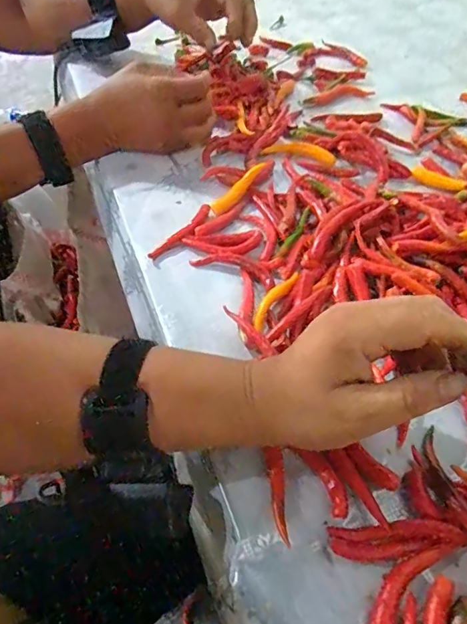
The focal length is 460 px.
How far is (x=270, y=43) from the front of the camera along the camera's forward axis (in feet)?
2.114

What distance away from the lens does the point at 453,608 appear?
228mm

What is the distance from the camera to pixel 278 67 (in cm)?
59.6

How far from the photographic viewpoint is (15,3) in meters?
0.578

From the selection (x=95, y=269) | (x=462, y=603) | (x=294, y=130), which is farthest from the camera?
(x=95, y=269)

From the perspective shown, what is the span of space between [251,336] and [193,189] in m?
0.190

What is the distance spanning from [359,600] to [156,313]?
22.4 cm

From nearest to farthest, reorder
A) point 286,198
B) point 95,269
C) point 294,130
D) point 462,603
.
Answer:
point 462,603
point 286,198
point 294,130
point 95,269

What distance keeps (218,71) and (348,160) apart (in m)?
0.194

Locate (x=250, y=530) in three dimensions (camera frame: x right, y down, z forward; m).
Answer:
(0.009, 0.121, 0.249)

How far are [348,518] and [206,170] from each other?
0.338m

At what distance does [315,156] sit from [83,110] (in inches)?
8.98

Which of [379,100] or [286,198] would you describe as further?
[379,100]

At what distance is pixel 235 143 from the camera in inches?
18.92

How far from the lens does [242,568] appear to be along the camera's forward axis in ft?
0.786

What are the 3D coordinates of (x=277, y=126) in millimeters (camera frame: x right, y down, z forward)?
(46, -195, 493)

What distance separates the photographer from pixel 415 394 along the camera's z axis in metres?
0.212

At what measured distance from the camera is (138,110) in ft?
1.417

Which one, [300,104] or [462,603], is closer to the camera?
[462,603]

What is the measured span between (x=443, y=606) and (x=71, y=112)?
46.8 cm

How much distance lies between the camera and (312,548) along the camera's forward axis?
24.8 centimetres

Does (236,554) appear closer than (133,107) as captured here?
Yes

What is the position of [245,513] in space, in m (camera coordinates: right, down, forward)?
(0.007, 0.114, 0.254)
